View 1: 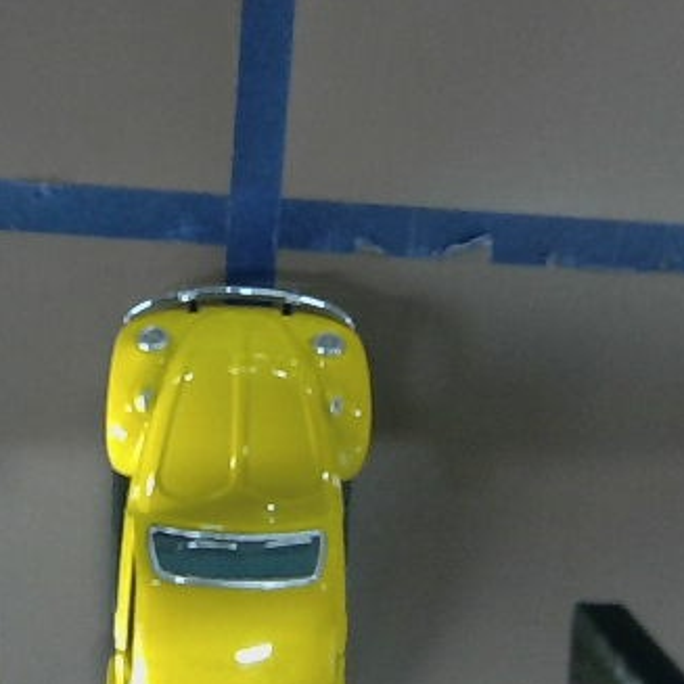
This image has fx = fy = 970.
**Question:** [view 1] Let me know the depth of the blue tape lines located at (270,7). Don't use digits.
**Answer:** Seven inches.

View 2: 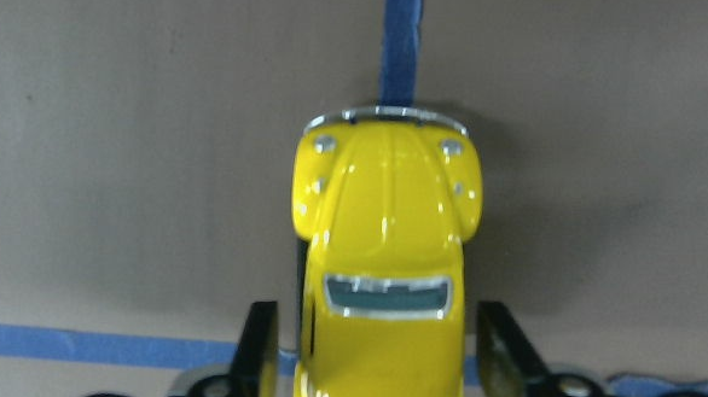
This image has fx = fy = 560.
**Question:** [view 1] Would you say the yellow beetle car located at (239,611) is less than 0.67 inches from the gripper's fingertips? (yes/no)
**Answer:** Yes.

